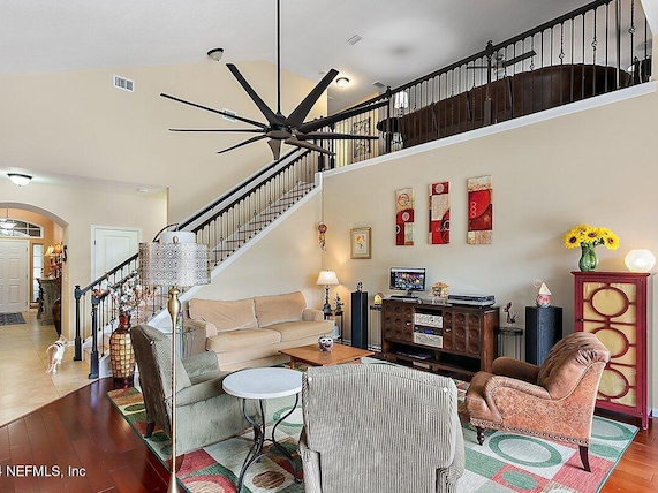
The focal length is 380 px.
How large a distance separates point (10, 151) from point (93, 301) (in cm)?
250

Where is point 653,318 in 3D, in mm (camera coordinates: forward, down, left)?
(3753, 708, -3190)

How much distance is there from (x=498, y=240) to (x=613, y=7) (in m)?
4.20

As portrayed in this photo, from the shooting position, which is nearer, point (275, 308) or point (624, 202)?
point (624, 202)

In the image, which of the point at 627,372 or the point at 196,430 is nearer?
the point at 196,430

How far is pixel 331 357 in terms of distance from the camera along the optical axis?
4.49m

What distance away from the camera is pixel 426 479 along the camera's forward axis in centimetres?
180

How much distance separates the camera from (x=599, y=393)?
3763 millimetres

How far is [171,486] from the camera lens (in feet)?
7.62

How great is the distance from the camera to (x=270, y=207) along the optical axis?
7.93 m

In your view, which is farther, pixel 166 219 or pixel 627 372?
pixel 166 219

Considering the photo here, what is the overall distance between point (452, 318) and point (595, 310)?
1.58m

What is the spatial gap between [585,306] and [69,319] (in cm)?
805

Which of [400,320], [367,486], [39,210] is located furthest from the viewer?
[39,210]

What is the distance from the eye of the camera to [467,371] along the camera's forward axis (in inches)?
189

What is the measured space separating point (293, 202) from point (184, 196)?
207cm

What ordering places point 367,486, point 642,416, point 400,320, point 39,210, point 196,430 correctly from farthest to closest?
point 39,210 > point 400,320 > point 642,416 > point 196,430 > point 367,486

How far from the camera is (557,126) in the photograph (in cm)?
443

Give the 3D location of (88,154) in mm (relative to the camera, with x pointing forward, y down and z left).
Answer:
(5982, -1444, 3797)

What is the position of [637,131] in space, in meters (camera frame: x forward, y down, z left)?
(3.87, -1.16, -3.12)

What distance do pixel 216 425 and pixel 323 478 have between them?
1375 millimetres

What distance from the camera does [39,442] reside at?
3217 mm

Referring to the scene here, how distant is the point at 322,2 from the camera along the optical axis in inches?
231
